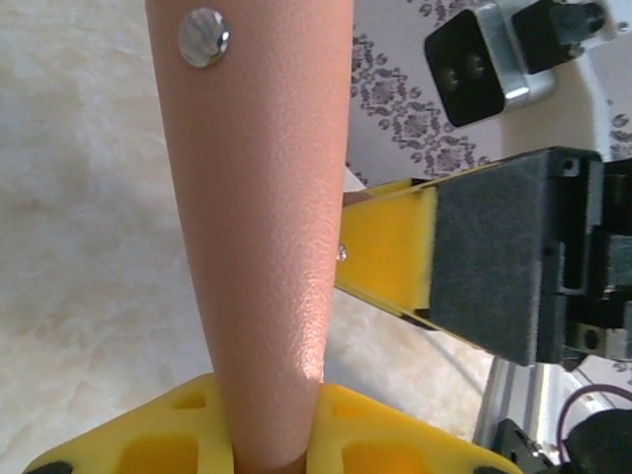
Operator: Camera-to-spot at pixel (194, 235) range? Use cm.
Robot: 6.5 centimeters
Operator: Camera-to-spot at pixel (277, 100) range? Use cm.
Robot: 6.0 centimeters
Operator: Camera-to-spot at pixel (394, 259) range? Use cm.
Robot: 14.5 centimeters
Operator: Camera-to-spot at pixel (324, 469) range? Use cm.
Robot: 6.5 centimeters
